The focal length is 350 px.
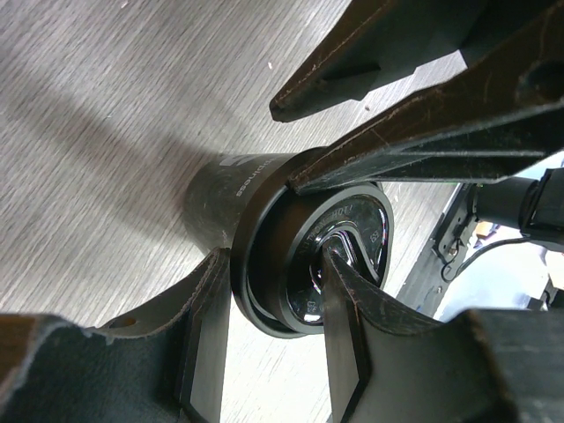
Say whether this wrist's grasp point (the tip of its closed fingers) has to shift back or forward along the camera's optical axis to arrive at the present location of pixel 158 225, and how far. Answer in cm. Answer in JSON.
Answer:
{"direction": "forward", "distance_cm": 5.8}

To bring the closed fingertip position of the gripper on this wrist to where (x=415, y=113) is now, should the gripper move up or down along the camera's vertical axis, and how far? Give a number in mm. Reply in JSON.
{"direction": "up", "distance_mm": 45}

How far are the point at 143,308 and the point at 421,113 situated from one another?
0.280 ft

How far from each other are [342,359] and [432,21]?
0.105 meters

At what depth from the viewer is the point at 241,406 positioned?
287mm

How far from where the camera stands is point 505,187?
40.7cm

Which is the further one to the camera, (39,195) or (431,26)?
(39,195)

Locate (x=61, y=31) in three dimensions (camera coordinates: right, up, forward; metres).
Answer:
(-0.102, 0.083, 0.157)

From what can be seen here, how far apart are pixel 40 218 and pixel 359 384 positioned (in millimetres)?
171

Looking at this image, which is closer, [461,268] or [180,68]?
[180,68]

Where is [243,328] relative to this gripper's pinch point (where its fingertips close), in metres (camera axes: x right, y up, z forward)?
(-0.027, -0.071, 0.119)

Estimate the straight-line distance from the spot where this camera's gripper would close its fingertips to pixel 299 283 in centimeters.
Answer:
1.6

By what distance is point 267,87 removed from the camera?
0.230 m

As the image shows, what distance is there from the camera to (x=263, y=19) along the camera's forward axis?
0.711 feet

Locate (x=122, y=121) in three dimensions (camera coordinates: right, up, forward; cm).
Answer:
(-8.5, 4.9, 18.1)

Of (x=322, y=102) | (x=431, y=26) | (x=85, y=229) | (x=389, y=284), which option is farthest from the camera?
(x=389, y=284)

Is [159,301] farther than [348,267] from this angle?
No

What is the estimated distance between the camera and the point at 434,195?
39.8 cm

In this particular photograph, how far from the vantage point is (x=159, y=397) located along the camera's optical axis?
0.062 meters

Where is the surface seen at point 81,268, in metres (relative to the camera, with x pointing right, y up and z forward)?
(-0.109, -0.030, 0.187)

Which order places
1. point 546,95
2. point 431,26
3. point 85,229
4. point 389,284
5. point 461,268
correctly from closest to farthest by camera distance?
point 546,95 → point 431,26 → point 85,229 → point 389,284 → point 461,268

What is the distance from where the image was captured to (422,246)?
0.410m

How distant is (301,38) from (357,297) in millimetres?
205

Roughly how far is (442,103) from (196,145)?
0.156 meters

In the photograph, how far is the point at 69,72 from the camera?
16.2 centimetres

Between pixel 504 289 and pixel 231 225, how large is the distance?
0.656m

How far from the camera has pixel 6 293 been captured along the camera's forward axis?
0.168 m
